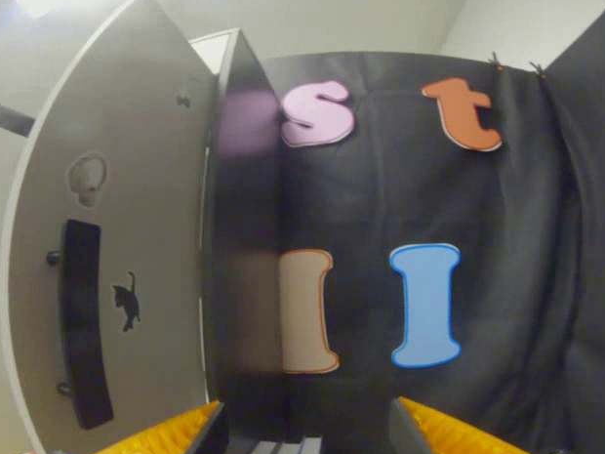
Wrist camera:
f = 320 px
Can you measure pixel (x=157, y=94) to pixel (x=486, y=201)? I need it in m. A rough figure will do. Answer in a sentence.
The actual distance between pixel (x=157, y=94) and pixel (x=486, y=201) is close to 0.67 metres.
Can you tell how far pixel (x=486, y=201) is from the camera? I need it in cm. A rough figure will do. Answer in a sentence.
Measured from the camera, pixel (x=486, y=201) is 63 centimetres away.
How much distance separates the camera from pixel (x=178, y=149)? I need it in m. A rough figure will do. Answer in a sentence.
The camera is separated from pixel (x=178, y=149) by 0.34 metres.
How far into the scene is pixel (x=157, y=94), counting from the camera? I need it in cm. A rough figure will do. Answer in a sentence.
The distance from the camera to pixel (x=157, y=94) is 30 centimetres.
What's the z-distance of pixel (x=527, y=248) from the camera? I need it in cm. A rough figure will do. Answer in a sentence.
Pixel (x=527, y=248) sits 58 centimetres from the camera.
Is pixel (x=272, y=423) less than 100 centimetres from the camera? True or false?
True
